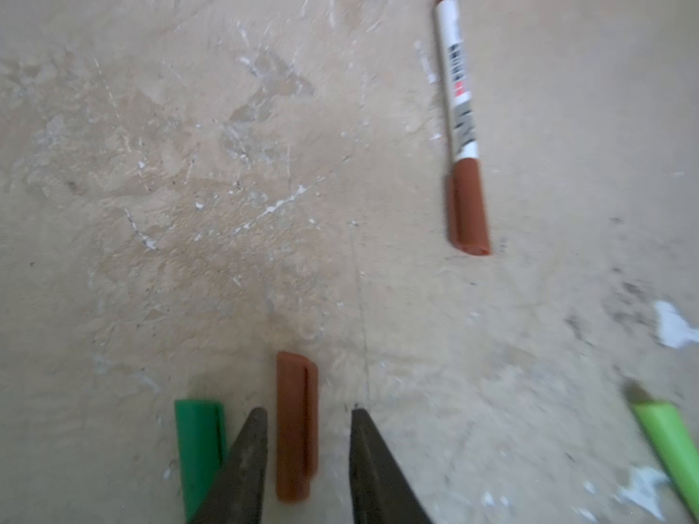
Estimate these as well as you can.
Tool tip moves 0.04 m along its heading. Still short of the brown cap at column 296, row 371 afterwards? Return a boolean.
false

